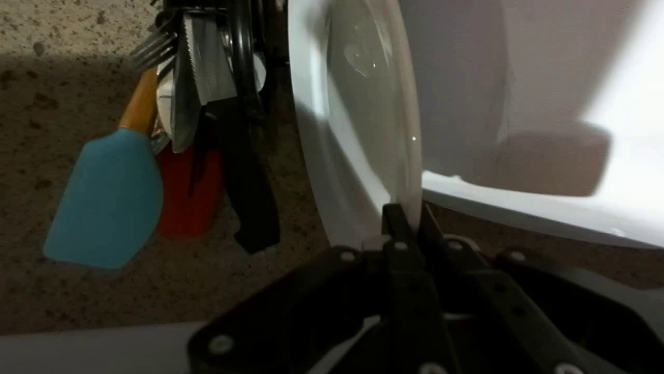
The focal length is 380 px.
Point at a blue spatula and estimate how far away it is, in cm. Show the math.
Location: (109, 209)
Edges: (87, 265), (155, 95)
Apparent span = sqrt((155 - 87)^2 + (265 - 95)^2) = 183 px
True span: about 13.1 cm
Distance from the camera = focal length * true span / apparent span = 380 * 13.1 / 183 = 27.2 cm
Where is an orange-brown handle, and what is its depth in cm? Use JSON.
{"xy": [139, 116], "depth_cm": 28.2}
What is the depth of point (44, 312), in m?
0.356
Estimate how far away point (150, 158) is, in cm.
27.9
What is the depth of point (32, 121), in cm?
36.2
